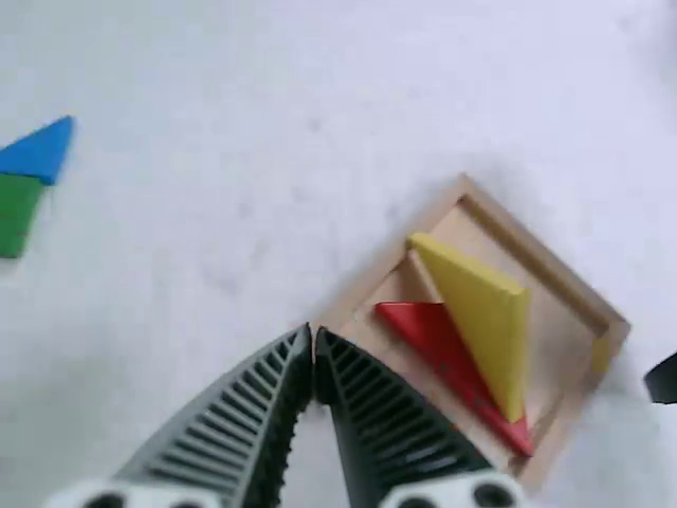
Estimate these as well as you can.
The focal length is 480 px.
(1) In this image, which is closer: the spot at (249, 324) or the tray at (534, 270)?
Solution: The spot at (249, 324).
